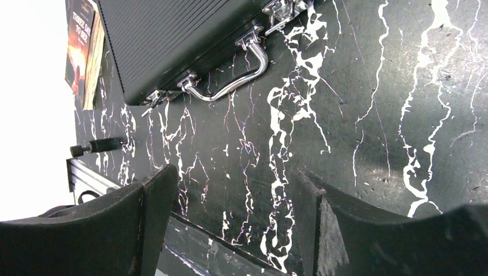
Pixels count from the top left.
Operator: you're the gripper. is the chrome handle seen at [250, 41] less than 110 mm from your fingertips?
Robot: No
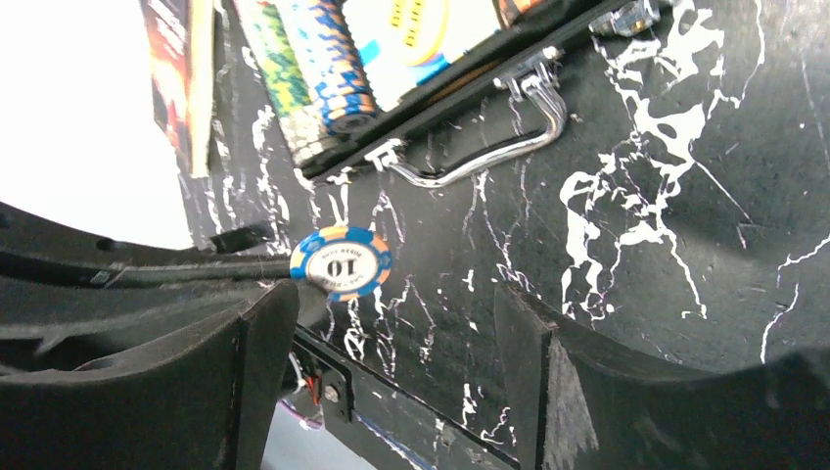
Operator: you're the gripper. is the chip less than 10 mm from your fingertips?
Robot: No
